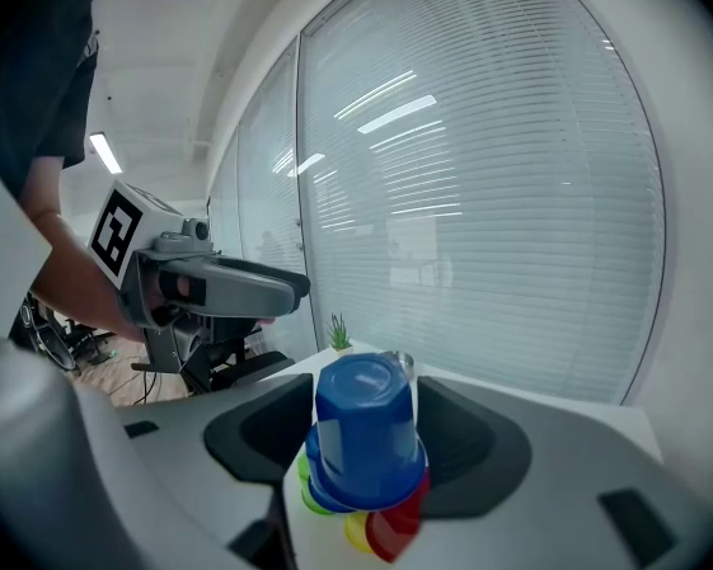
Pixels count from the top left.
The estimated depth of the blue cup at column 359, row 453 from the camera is 2.8 inches.
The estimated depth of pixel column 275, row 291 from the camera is 4.7 inches.
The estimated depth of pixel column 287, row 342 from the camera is 45.7 inches.
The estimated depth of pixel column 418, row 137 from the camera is 15.6 inches.
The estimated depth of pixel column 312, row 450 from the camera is 4.7 inches.
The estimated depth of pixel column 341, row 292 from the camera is 28.2 inches.
